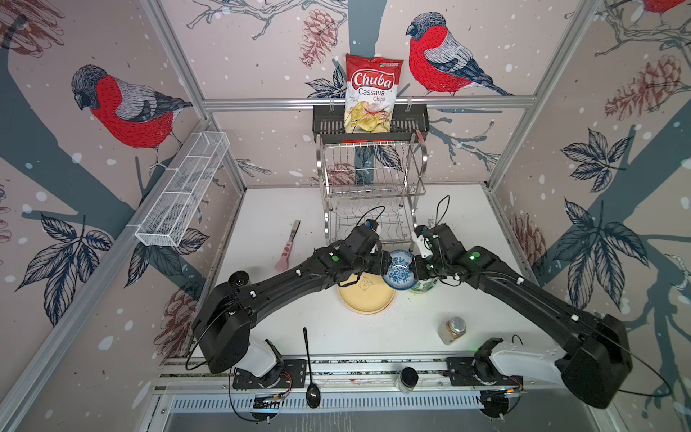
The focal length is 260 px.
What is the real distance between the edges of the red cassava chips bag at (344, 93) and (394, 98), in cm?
16.7
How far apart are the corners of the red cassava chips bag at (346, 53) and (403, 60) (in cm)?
18.7
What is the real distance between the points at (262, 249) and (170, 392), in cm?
48.5
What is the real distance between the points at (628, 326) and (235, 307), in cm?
92.4
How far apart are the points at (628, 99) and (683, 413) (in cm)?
70.0
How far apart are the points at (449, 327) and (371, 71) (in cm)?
80.6
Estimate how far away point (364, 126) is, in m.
0.885
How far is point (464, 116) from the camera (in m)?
1.010
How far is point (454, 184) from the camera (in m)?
1.282
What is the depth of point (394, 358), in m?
0.778
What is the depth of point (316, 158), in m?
0.757
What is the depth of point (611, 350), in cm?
39.3
